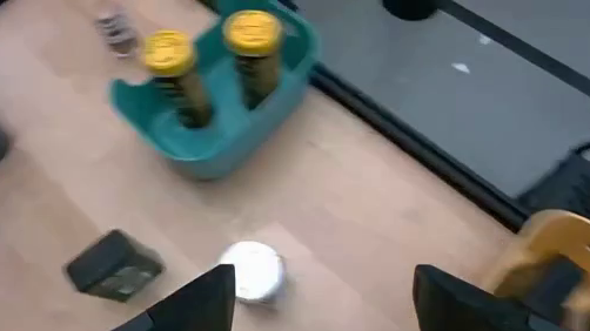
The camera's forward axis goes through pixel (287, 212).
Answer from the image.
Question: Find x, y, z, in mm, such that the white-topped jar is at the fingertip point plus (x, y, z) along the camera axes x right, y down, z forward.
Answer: -37, 26, 178

